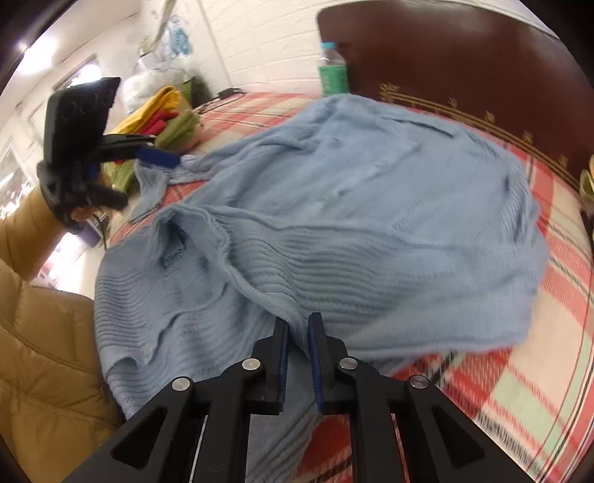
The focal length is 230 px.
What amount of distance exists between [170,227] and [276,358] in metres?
0.173

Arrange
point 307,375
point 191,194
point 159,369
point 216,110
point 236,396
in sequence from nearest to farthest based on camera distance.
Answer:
1. point 236,396
2. point 307,375
3. point 159,369
4. point 191,194
5. point 216,110

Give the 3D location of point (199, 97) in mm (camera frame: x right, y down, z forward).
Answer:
(-567, -945, 985)

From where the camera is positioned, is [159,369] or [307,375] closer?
[307,375]

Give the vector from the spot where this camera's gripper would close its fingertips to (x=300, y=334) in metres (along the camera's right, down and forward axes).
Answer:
(0.000, 0.001, -0.017)

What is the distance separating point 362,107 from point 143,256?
0.329 metres

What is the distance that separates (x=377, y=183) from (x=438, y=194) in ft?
0.195

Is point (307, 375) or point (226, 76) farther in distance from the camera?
point (226, 76)

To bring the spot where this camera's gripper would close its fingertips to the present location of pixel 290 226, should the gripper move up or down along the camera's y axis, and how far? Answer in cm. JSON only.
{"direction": "up", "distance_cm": 6.2}

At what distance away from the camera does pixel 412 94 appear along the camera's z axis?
0.309 m

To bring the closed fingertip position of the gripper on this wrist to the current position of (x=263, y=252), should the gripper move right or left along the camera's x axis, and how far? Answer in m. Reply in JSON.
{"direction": "left", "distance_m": 0.024}

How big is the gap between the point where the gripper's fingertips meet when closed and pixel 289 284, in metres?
0.025

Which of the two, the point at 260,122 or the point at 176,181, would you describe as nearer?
the point at 176,181

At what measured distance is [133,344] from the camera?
14.4cm

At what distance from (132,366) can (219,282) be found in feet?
0.338

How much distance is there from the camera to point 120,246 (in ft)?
0.651

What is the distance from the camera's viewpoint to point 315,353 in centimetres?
8.8

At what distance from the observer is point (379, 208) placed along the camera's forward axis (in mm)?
177

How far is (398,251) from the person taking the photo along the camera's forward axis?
0.147 m

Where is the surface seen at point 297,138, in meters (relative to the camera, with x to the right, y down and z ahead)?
(-0.001, -0.151, 0.257)

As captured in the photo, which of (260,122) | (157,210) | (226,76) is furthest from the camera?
(226,76)

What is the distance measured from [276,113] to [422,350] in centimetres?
49.8

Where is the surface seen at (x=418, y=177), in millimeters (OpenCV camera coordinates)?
(118, -81, 191)

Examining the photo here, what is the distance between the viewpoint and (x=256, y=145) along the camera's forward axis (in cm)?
25.0

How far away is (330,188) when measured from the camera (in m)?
0.204

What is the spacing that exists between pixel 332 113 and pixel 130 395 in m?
0.394

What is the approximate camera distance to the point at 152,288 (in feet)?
0.589
